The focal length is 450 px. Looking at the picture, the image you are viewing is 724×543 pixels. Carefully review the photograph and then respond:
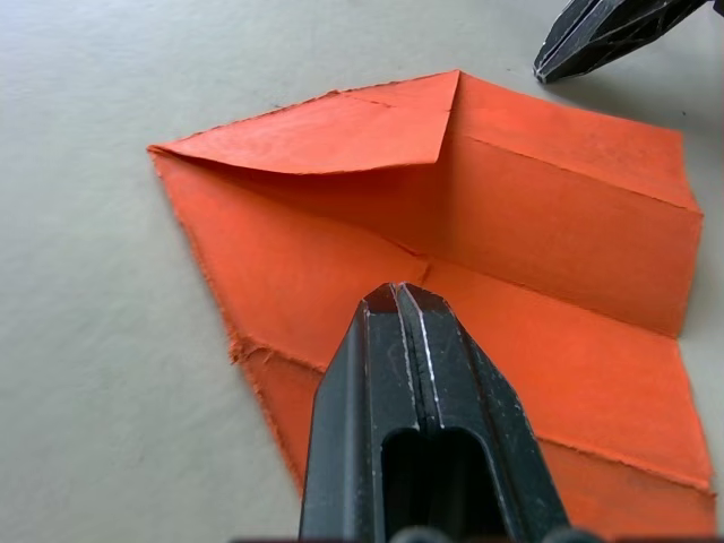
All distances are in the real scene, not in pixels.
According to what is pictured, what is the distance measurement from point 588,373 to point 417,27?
0.450 ft

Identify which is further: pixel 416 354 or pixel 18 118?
pixel 18 118

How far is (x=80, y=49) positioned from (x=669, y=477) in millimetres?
188

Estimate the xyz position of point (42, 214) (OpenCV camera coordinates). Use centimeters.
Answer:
(-7.4, -1.3, 10.1)

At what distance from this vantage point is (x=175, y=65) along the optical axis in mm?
135

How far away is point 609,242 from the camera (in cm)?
12.2

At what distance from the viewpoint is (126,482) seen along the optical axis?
0.257 ft

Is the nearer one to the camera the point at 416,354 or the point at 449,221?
the point at 416,354

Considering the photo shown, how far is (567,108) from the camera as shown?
156 millimetres

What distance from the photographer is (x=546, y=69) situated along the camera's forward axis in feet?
0.544

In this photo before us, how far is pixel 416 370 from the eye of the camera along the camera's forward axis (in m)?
0.065

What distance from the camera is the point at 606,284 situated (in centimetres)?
11.9

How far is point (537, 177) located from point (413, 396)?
0.092 meters

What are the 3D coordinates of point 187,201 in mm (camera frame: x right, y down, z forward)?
(-42, -17, 108)

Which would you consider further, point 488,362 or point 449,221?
point 449,221

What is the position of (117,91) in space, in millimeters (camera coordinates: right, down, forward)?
(-70, -51, 125)

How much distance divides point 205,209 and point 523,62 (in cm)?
13.6

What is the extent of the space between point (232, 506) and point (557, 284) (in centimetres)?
9.3

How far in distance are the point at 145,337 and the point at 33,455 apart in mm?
27

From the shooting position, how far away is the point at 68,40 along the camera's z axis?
0.131m

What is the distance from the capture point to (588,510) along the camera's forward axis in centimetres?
8.9
